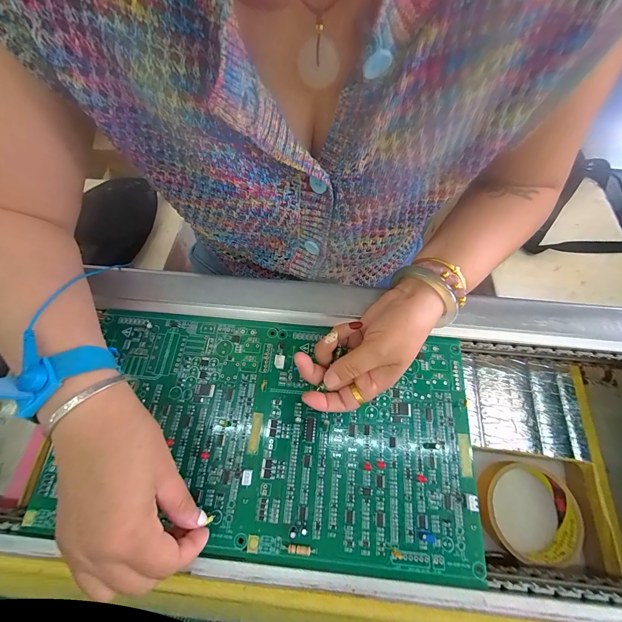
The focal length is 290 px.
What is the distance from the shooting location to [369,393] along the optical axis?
9.52 inches

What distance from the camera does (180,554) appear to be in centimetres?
18.4

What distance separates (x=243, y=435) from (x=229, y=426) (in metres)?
0.015

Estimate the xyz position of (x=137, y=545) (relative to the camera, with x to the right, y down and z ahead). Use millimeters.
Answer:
(-97, 131, 165)

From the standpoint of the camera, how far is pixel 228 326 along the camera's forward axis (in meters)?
0.299

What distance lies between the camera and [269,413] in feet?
0.870

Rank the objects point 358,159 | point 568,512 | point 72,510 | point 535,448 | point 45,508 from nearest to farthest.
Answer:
point 72,510 → point 358,159 → point 45,508 → point 568,512 → point 535,448

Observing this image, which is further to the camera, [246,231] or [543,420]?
[543,420]

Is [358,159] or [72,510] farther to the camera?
[358,159]

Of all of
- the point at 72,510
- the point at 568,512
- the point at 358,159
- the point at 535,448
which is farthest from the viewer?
the point at 535,448

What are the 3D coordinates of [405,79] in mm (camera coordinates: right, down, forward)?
(58, -142, 181)

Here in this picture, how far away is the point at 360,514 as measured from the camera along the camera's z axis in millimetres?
233

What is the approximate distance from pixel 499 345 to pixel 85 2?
0.386 meters

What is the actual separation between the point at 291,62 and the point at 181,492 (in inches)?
11.62

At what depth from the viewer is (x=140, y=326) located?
11.78 inches

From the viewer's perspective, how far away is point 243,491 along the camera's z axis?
240mm

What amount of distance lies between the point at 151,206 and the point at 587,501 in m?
0.775

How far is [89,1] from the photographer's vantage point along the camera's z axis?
0.151m

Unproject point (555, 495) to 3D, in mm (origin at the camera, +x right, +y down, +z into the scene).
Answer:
(250, 189, 301)

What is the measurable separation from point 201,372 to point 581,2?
354 millimetres

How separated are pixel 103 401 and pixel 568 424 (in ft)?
1.547

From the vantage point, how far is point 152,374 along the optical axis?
11.01 inches

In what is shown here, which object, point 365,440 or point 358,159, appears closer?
point 358,159
